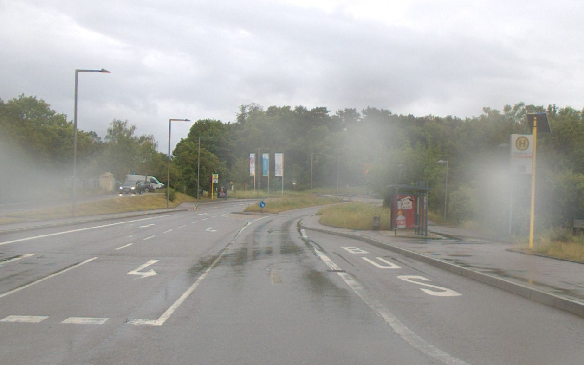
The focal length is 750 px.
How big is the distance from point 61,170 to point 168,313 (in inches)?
2484

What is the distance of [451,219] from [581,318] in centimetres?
4311

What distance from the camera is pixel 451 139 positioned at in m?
59.2

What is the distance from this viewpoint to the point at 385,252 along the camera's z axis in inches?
861

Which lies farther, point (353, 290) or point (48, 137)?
point (48, 137)

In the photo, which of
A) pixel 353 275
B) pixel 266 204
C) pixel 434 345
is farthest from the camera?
pixel 266 204

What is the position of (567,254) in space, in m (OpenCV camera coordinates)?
(7.04, 1.75, 19.09)

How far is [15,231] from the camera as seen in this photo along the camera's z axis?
25083mm

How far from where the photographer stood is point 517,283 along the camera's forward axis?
1396cm

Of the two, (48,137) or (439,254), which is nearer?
(439,254)

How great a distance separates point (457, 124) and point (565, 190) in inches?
845

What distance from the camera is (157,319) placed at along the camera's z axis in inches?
364

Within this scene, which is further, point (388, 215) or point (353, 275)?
point (388, 215)

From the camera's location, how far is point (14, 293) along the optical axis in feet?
36.2

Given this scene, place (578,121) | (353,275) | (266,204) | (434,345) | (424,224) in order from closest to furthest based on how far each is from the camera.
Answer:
(434,345), (353,275), (424,224), (578,121), (266,204)

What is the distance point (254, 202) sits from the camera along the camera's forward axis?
77.6 meters

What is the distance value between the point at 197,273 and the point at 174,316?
543 cm

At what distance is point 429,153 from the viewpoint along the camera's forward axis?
7724 centimetres

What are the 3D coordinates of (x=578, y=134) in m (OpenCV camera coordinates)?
(23.22, -3.70, 60.71)

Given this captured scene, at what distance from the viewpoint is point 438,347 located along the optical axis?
7.78 metres

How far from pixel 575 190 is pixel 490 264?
26493mm

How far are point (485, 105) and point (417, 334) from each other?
55040mm

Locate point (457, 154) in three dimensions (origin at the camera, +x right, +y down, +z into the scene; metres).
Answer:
(12.95, -2.09, 58.70)
